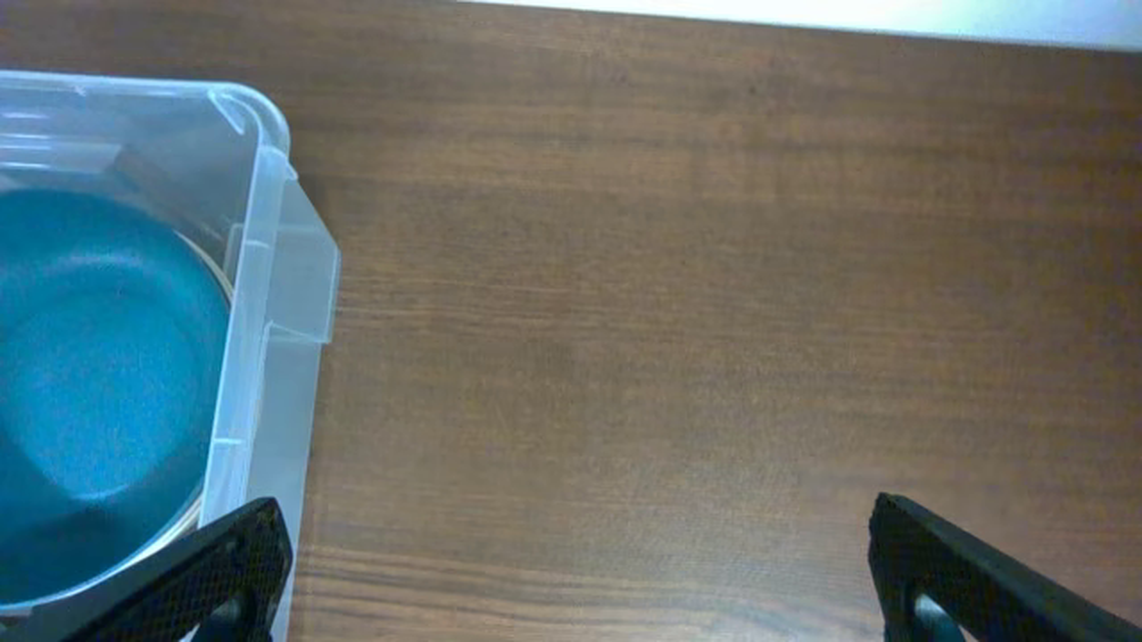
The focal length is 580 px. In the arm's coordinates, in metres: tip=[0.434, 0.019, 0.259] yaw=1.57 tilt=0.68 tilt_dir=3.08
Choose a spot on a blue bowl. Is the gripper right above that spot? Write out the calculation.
Blue bowl: at (90, 377)
Where the gripper would land: (542, 485)
Error right in the image ≈ -0.263 m
Error up in the image ≈ 0.057 m
Image right, in the arm's axes = (cos(yaw), sin(yaw)) = (cos(1.57), sin(1.57)) = (0.001, 1.000)
Image up, in the arm's axes = (-sin(yaw), cos(yaw)) = (-1.000, 0.001)
Move = error right · image right + error up · image up = -0.263 · (0.001, 1.000) + 0.057 · (-1.000, 0.001) = (-0.057, -0.263) m
Goal = tip + move = (0.434, 0.019) + (-0.057, -0.263) = (0.377, -0.244) m
Length of the move = √((-0.057)² + (-0.263)²) = 0.269 m
Lined up (within 0.02 m)? 0.269 ≥ 0.02, so no
